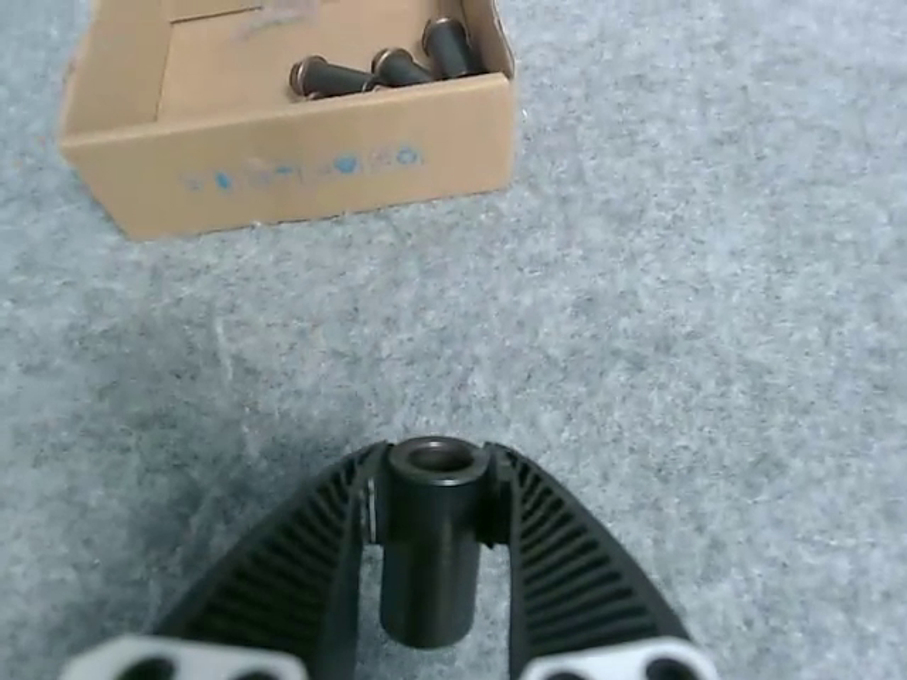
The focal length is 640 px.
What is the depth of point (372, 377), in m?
0.20
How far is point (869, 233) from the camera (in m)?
0.22
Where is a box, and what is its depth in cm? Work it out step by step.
Pixel: (299, 162)
Edges: (63, 119), (516, 119)
Apparent span = 516 - 63 = 453 px
Real span ≈ 15.0 cm
Distance = focal length · real span / apparent span = 640 · 15.0 / 453 = 21.2 cm
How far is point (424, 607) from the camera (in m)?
0.12
